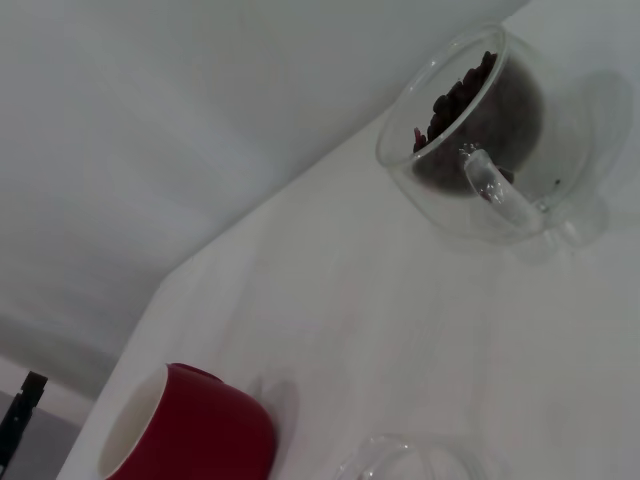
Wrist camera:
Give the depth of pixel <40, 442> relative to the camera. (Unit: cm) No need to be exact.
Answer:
146 cm
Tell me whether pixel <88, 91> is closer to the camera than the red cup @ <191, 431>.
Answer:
No
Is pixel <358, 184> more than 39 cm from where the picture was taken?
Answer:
Yes
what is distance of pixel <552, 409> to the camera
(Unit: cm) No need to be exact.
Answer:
23 cm
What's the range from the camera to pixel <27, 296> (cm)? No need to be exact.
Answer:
116 cm
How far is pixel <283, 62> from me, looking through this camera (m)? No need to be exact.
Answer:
0.60 m
